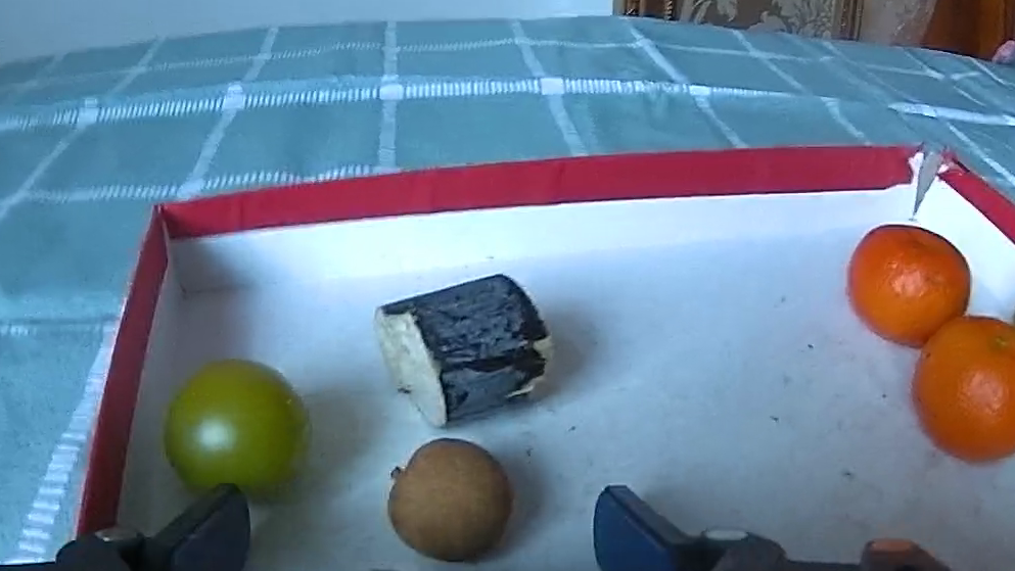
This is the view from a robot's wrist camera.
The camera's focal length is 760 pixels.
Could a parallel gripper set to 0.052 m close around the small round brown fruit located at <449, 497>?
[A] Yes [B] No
A
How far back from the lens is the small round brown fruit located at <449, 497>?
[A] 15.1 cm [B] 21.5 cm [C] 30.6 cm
A
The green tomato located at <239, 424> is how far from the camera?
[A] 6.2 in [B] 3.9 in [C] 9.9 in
A
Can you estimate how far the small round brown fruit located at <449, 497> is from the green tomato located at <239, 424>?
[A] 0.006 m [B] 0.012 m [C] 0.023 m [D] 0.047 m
D
